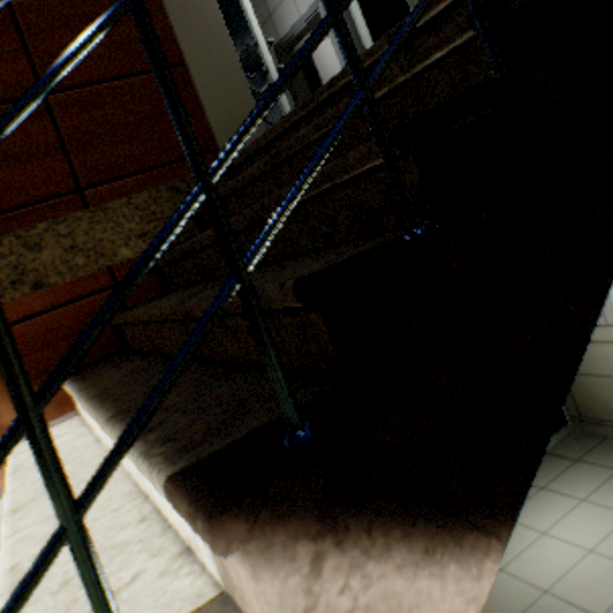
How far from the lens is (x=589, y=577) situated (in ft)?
15.8

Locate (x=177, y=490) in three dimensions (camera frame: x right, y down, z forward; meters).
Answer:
(-0.15, 0.22, 0.87)

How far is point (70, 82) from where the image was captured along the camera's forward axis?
10.6 feet

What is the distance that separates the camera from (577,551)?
16.8 ft

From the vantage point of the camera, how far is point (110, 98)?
3311 mm

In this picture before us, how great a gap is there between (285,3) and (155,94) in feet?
19.9

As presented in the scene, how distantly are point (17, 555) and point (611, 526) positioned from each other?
4.89 m

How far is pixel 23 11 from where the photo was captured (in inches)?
124

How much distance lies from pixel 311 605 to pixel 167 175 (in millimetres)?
2933

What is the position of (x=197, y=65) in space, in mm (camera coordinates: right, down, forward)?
(-587, -1336, 3454)

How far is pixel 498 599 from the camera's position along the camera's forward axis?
198 inches

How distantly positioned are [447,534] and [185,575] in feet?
1.43

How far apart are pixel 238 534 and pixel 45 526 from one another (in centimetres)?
105

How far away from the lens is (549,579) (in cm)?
498

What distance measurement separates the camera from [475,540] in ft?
2.79

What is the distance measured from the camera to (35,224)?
3.18 metres

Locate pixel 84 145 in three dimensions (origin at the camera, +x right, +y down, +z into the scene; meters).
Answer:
(-1.09, -0.83, 3.26)
